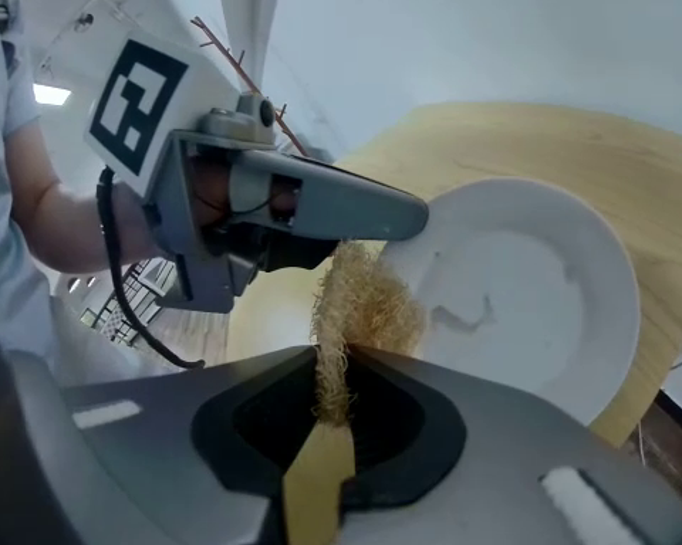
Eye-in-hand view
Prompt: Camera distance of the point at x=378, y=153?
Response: 0.382 meters

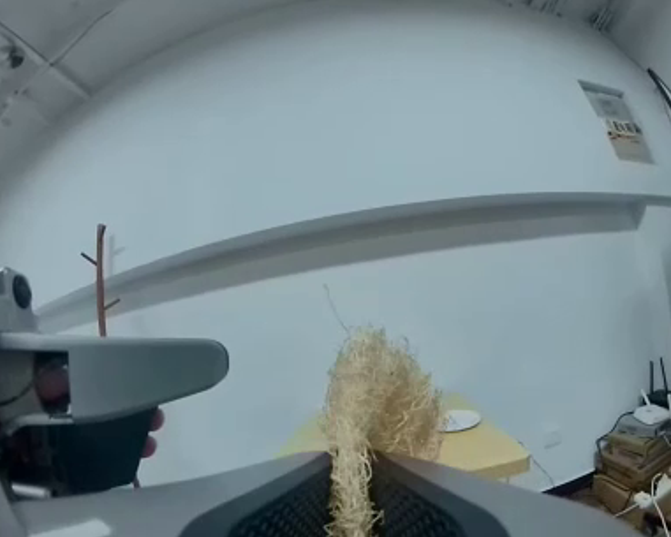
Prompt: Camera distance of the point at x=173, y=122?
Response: 1.273 meters

